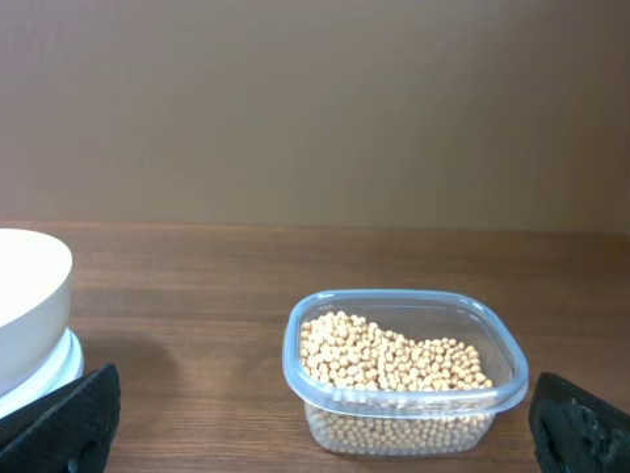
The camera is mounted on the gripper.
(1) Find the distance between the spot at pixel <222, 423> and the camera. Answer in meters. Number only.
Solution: 0.313
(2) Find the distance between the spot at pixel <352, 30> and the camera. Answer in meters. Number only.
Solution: 0.531
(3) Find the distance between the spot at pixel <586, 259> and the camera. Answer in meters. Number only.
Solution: 0.572
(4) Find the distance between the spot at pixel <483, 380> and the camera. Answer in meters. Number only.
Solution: 0.304
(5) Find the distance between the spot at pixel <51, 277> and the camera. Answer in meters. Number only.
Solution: 0.327
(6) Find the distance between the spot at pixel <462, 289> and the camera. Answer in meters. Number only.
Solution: 0.491
